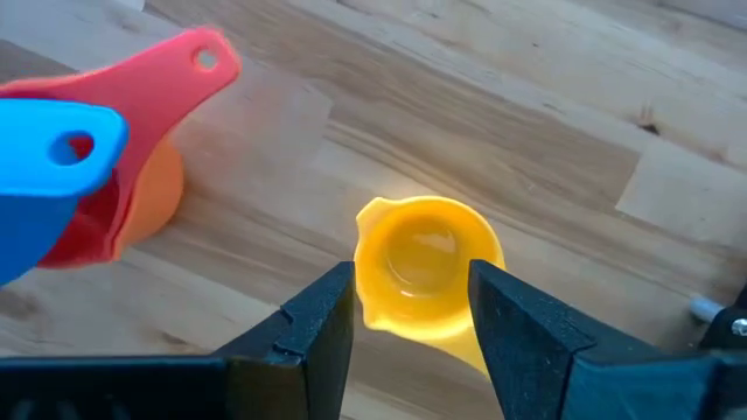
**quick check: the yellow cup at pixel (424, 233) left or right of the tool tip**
I'd say right.

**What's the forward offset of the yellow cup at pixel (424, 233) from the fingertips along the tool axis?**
Something like 102 millimeters.

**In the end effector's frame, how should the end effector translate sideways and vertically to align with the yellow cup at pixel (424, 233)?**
Move the gripper 14 millimeters to the right and 32 millimeters down.

